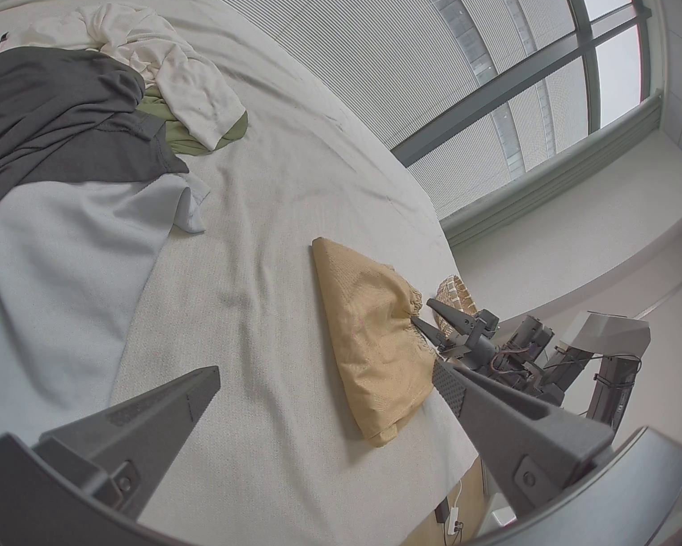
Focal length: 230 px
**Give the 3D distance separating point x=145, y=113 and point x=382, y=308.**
The direct distance between point x=145, y=113 and point x=382, y=308 works out to 14.7 inches.

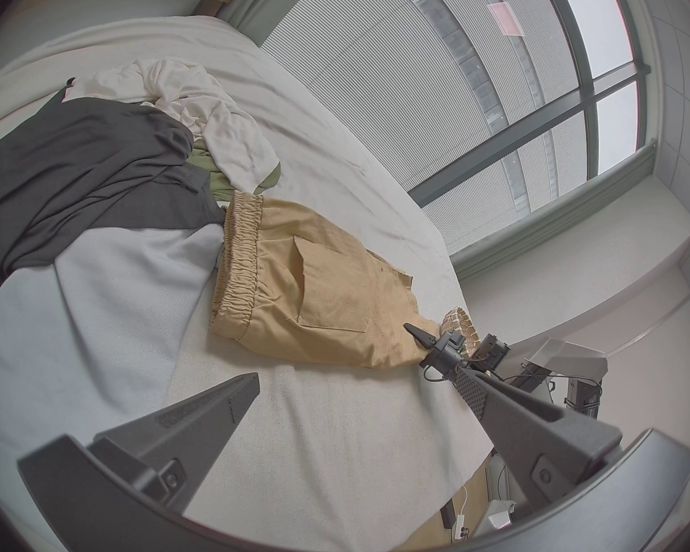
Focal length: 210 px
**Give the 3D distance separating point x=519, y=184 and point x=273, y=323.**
The direct distance between point x=519, y=184 and point x=273, y=323 works out to 73.4 inches.

